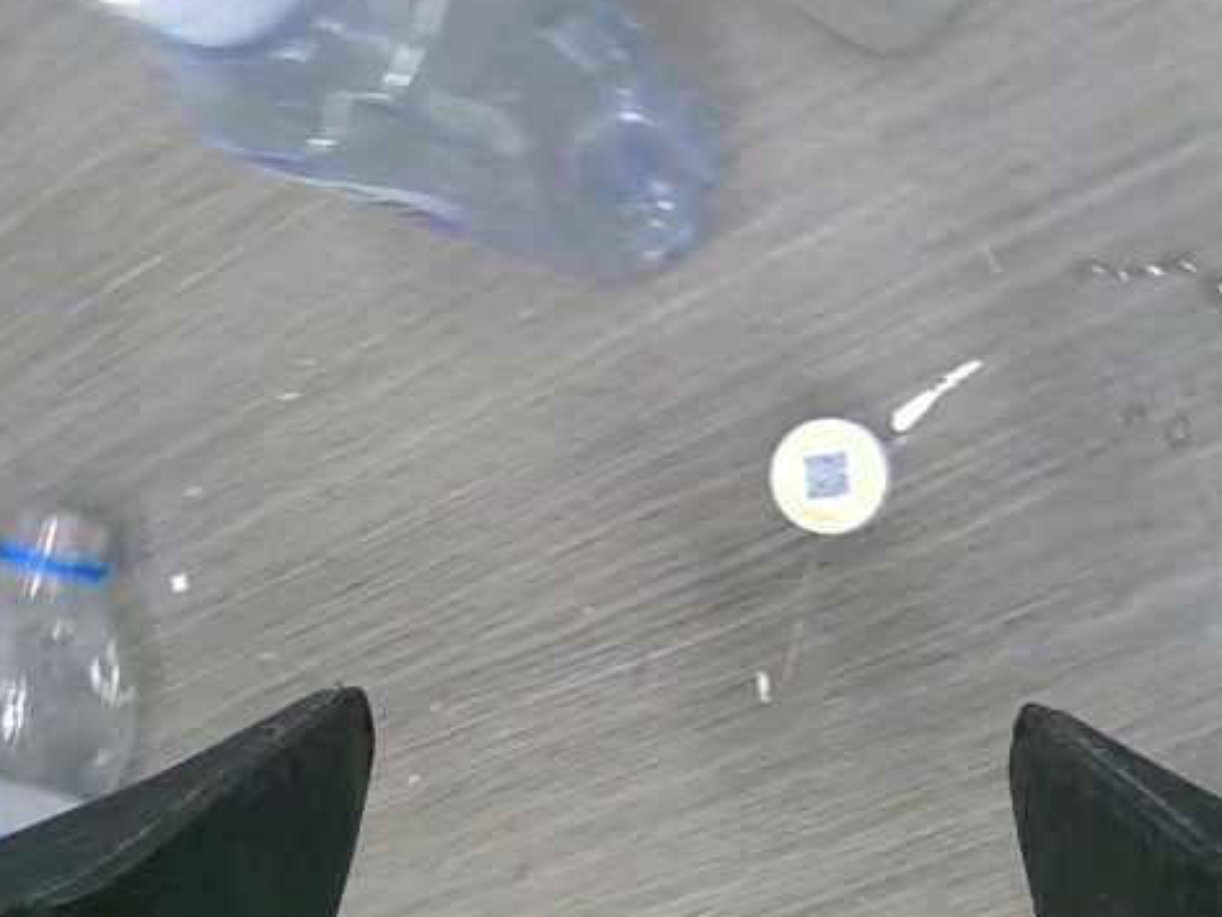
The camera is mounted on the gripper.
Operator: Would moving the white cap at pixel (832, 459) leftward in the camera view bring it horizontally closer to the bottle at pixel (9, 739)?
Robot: yes
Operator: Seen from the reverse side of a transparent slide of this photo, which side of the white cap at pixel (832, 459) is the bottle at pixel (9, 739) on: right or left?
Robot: right
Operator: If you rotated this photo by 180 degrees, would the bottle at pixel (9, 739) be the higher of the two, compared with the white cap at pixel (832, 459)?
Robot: yes
